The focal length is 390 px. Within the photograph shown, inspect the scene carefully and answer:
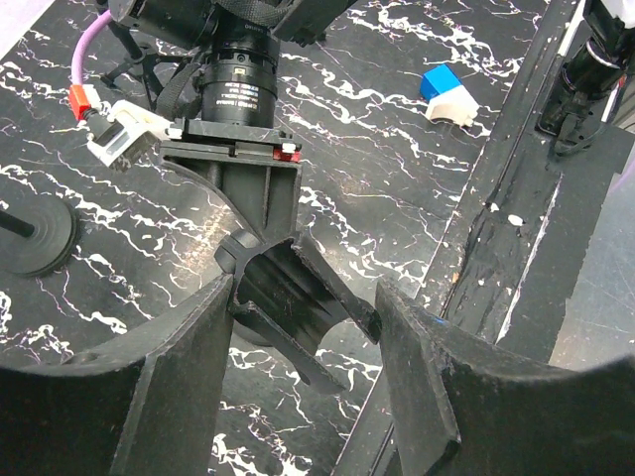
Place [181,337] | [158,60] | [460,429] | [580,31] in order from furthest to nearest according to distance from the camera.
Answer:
[580,31] → [158,60] → [181,337] → [460,429]

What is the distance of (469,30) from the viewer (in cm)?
55.6

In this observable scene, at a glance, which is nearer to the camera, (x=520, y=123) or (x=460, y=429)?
(x=460, y=429)

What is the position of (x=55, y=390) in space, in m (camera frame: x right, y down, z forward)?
(-0.030, 0.017, 0.045)

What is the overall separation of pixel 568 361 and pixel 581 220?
0.169m

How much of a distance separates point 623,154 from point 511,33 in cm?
22.7

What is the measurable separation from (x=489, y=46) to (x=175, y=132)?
0.493 m

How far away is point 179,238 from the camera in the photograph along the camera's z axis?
0.485 metres

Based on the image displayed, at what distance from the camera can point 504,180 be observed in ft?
1.597

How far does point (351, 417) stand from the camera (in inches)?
16.22

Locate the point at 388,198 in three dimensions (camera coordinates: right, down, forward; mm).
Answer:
(98, -53, 485)

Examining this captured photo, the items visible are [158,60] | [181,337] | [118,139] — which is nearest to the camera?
[181,337]

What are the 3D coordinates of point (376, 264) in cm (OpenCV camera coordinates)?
(7.8, 2.7, 46.1)

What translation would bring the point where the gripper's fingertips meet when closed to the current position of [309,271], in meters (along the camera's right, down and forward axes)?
(0.001, -0.007, 0.000)

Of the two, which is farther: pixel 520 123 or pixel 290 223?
pixel 520 123

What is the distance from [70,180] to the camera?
51.8 cm

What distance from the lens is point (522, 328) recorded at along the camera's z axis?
428mm

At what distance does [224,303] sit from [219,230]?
1.205 ft

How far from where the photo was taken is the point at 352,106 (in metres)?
0.528

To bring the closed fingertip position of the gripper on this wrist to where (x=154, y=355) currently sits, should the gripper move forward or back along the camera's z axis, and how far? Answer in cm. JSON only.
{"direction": "back", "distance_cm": 7.4}

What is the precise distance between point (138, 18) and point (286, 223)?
16.4cm

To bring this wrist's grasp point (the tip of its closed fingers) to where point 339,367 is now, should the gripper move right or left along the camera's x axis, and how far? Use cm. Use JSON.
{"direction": "right", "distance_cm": 3.5}

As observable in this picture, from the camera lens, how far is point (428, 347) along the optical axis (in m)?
0.085

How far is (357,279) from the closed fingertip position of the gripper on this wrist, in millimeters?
314

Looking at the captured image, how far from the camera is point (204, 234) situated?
0.484 m

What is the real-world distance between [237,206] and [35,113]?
465 mm

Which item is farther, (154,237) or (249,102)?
(154,237)
